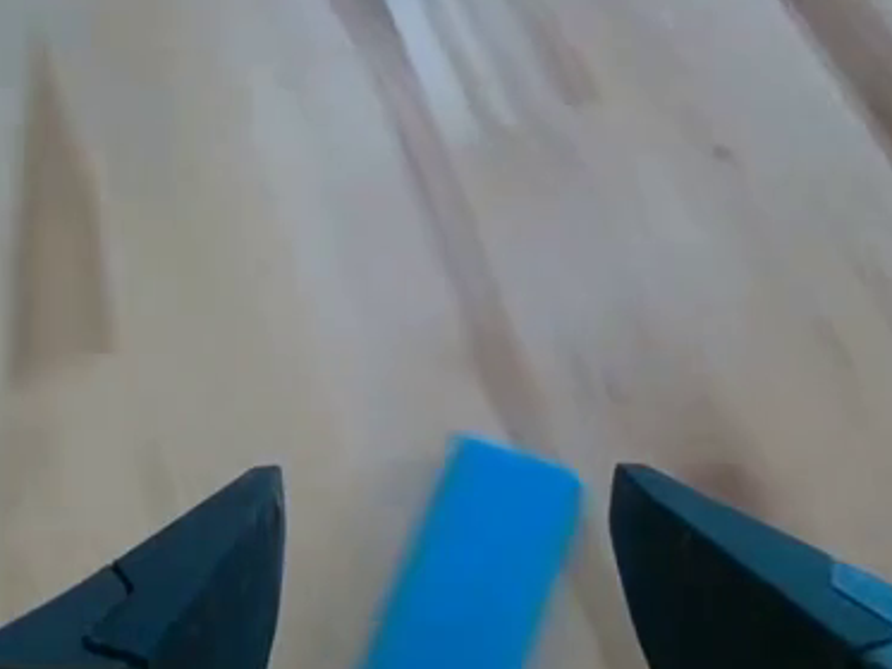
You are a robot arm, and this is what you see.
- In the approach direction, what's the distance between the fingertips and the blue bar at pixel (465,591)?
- 1.9 cm forward.
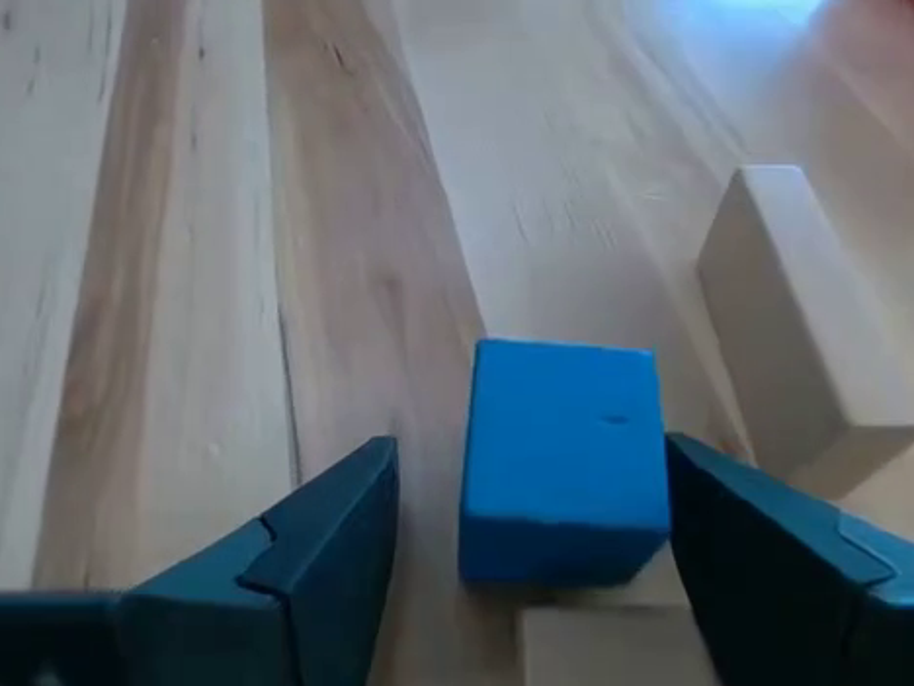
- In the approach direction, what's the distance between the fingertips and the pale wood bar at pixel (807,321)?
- 0.9 cm forward.
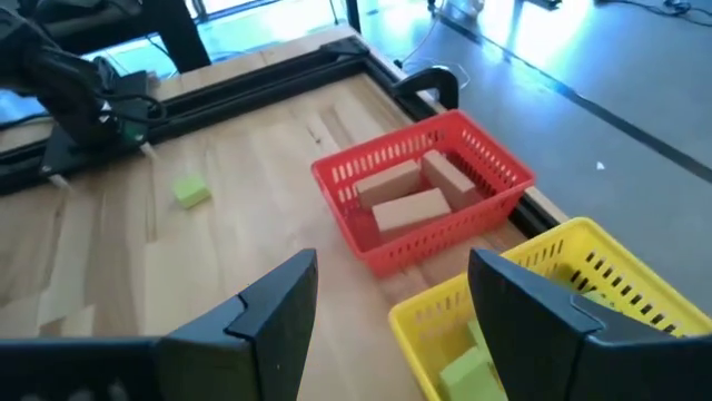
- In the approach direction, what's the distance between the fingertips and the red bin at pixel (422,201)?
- 18.9 cm forward.
